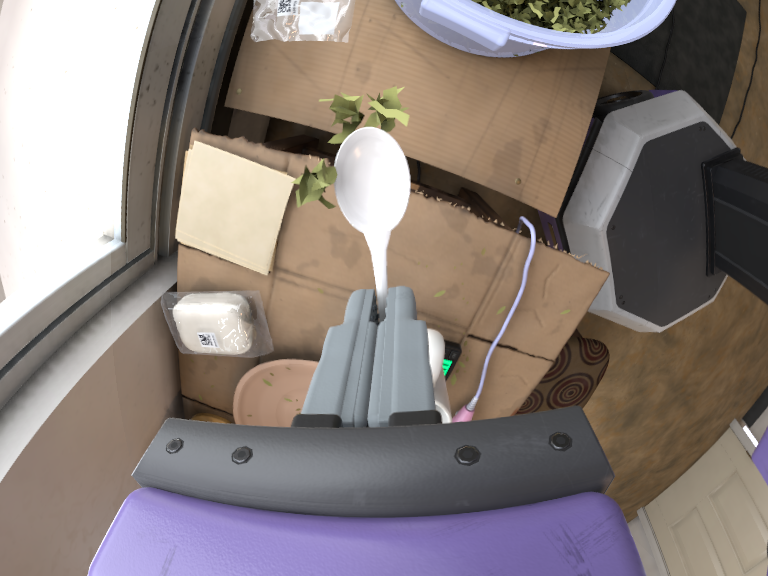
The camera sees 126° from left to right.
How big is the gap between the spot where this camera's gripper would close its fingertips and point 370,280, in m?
0.204

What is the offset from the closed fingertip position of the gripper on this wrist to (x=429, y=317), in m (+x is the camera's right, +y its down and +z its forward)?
(0.049, 0.020, 0.222)

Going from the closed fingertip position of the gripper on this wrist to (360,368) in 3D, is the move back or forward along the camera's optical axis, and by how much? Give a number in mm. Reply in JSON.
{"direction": "back", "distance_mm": 54}

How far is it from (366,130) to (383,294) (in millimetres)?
70

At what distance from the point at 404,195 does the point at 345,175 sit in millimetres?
27

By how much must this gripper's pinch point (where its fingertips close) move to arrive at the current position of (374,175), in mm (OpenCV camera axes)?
(-5, -62, -6)

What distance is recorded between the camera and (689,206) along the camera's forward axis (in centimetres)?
44.8

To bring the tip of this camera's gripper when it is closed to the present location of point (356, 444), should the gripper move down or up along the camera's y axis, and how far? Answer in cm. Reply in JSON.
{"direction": "down", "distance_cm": 1.7}

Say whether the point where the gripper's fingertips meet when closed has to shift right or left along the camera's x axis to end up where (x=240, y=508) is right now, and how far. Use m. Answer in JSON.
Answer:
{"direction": "left", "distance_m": 0.026}

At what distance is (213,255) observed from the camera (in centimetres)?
34.8

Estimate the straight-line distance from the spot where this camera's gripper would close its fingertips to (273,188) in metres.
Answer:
0.213

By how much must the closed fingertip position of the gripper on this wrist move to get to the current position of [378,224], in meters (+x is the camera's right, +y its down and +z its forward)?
(-0.003, -0.040, -0.004)

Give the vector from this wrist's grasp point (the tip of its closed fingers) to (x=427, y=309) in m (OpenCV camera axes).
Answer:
(0.046, 0.011, 0.216)

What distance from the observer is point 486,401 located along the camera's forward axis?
0.431 m

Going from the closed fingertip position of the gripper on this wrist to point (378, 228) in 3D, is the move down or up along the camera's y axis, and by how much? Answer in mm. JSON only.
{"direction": "up", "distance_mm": 38}

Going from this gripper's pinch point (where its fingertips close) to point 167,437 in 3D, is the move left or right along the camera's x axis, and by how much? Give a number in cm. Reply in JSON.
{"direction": "left", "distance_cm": 5.0}

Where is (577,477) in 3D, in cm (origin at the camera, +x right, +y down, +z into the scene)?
(3.3, 3.2, 4.6)

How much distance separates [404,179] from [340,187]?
2.8 centimetres

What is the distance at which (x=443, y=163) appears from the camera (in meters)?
0.438

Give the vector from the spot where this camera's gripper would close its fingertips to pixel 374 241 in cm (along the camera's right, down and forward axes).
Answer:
(-0.5, -3.2, -0.5)
